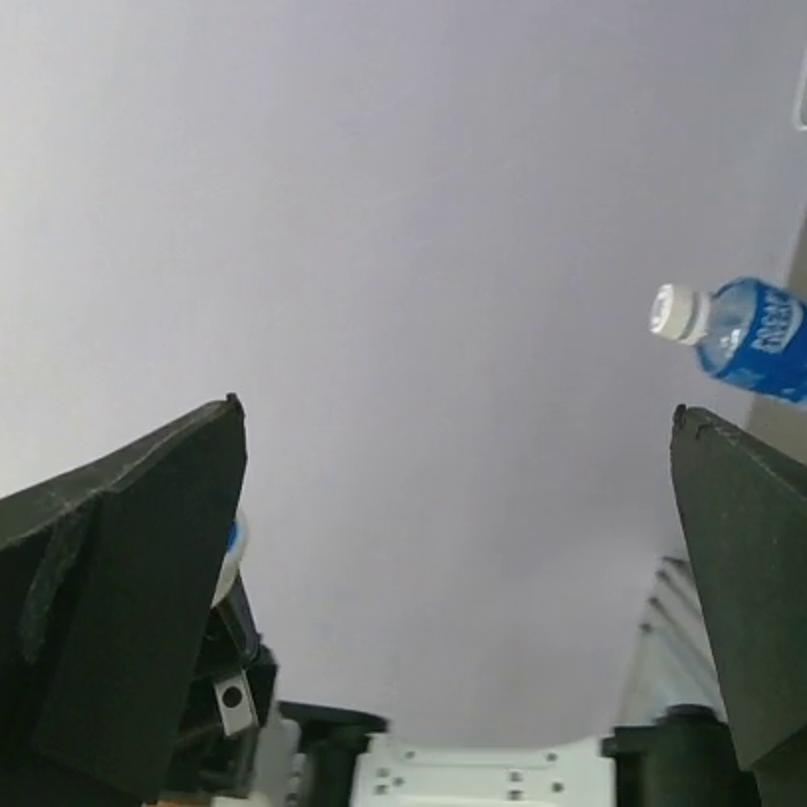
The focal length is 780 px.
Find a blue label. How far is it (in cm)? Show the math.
Pixel: (796, 355)
Edge pixels: (775, 397), (805, 306)
Size in pixels = √((805 − 775)² + (397 − 306)²) = 96 px
True size ≈ 5.1 cm
Distance = focal length × true size ÷ size in pixels = 780 × 5.1 ÷ 96 = 41.4 cm
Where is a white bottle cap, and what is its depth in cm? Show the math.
Pixel: (683, 310)
Edge pixels: (654, 307), (707, 321)
Size in pixels = √((707 − 654)² + (321 − 307)²) = 55 px
True size ≈ 3.0 cm
Distance = focal length × true size ÷ size in pixels = 780 × 3.0 ÷ 55 = 42.5 cm
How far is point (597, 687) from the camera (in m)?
0.798
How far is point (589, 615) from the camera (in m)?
0.788
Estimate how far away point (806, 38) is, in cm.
74.4
